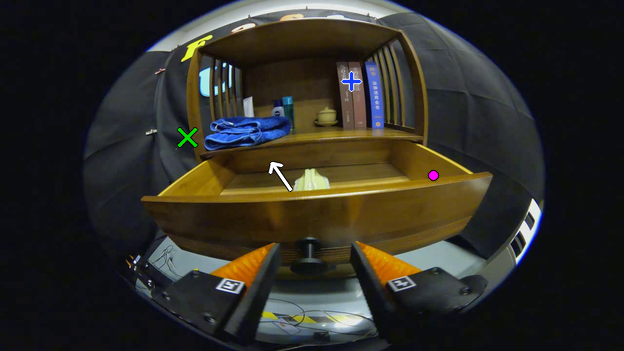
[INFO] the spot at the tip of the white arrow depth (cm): 44.1
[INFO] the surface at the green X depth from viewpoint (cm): 83.7
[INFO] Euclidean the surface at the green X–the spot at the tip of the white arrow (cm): 94.9
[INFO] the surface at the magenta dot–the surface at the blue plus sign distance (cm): 38.5
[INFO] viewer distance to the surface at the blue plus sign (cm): 38.7
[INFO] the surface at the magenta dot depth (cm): 26.0
